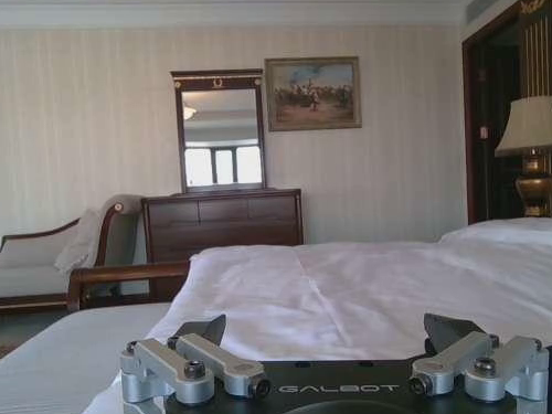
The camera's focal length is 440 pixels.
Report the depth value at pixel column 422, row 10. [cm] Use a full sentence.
Measured from the camera, pixel column 422, row 10 is 379 cm away.
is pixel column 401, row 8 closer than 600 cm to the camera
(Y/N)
Y
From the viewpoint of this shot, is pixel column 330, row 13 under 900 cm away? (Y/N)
Y
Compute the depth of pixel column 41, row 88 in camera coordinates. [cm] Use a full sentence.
Seen from the camera, pixel column 41, row 88 lies at a depth of 362 cm.
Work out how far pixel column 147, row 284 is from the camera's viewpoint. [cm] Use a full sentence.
The picture puts pixel column 147, row 284 at a depth of 358 cm.
